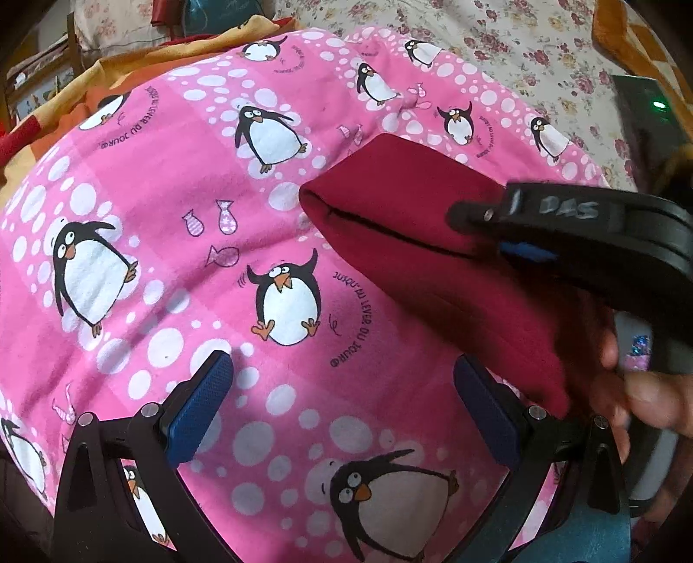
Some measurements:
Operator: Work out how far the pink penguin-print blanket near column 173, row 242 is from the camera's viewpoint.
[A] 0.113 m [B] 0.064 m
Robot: [A] 0.113 m
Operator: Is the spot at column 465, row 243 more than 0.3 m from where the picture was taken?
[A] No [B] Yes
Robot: [A] No
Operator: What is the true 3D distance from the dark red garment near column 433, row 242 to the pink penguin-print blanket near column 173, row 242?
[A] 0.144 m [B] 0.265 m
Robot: [A] 0.144 m
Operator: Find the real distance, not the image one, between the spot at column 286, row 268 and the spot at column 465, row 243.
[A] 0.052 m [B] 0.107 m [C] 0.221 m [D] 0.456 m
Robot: [B] 0.107 m
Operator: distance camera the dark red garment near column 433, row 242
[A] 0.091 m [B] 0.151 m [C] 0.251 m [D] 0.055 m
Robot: [B] 0.151 m
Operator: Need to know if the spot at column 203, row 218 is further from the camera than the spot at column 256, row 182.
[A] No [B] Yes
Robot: [A] No
